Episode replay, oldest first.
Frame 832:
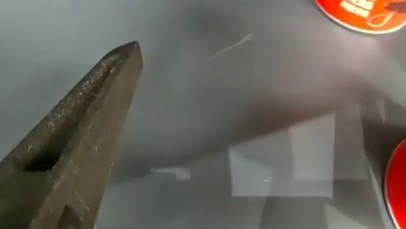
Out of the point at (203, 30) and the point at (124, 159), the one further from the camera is the point at (203, 30).
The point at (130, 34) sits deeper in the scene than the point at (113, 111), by 95 mm.
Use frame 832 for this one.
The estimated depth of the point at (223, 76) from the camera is 195 mm.
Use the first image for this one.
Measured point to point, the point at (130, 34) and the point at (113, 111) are 104 mm apart.
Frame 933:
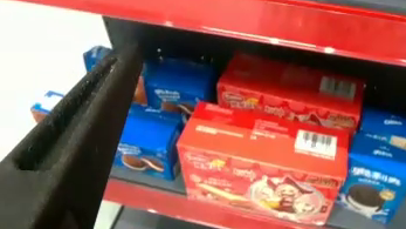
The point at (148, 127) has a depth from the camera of 660 mm.
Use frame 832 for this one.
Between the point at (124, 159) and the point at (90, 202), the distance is 78 mm.
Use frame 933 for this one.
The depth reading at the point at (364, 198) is 570 mm.
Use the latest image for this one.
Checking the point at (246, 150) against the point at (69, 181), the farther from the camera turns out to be the point at (246, 150).
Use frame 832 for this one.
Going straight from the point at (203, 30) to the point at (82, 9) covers 65 mm.
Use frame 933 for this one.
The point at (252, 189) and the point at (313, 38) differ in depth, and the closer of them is the point at (313, 38).
